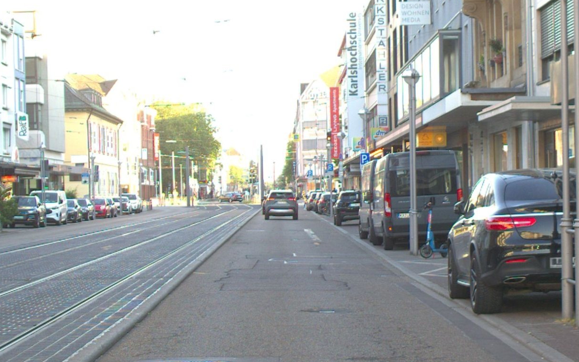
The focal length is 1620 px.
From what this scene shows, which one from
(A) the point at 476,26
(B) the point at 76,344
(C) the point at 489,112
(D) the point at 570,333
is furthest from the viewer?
(A) the point at 476,26

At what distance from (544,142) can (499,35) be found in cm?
894

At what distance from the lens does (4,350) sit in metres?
15.1

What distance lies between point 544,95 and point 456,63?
14.8 meters

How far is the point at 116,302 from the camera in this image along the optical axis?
70.8 ft

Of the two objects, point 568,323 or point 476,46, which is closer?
point 568,323

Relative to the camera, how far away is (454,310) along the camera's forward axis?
67.5ft

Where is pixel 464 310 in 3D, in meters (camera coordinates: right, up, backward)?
(2.22, -1.63, -20.57)

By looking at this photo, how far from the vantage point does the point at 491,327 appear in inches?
718

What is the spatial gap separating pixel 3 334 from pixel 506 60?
113 ft

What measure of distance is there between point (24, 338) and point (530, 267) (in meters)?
5.88

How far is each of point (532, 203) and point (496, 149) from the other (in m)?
34.2

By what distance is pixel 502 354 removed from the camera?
15466 millimetres

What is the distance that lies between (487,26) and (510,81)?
18.3 feet

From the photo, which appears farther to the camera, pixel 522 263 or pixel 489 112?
pixel 489 112

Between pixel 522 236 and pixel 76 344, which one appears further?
pixel 522 236

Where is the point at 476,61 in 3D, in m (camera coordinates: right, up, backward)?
(6.51, 4.12, -56.72)

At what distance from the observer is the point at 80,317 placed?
19.1 m

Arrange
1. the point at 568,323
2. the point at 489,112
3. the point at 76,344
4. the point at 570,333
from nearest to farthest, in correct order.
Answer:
1. the point at 76,344
2. the point at 570,333
3. the point at 568,323
4. the point at 489,112

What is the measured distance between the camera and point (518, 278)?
18.9 metres

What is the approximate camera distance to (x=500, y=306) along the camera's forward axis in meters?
19.3

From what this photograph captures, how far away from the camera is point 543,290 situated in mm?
19547

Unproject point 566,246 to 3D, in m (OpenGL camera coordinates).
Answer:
(3.15, -0.74, -18.51)
